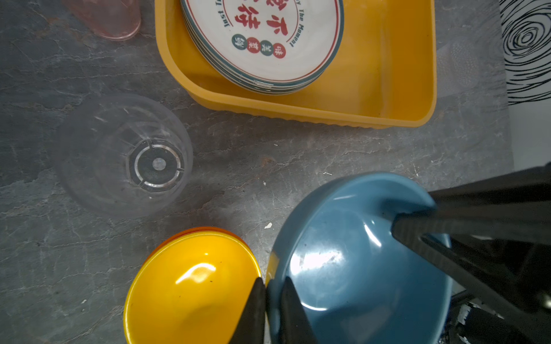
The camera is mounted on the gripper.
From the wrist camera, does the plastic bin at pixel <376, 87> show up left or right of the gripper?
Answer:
right
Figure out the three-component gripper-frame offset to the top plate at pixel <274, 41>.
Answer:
5mm to the right, 120mm up, 225mm forward
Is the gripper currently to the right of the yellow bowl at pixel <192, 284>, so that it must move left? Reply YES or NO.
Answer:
YES
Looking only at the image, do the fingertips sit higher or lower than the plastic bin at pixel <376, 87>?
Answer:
lower
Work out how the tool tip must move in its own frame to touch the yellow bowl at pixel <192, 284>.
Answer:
88mm to the left, 110mm down, 80mm forward
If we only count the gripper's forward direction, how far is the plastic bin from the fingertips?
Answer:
around 289mm
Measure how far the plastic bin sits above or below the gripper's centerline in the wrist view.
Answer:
66mm up
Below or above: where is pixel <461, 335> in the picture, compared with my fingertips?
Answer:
below
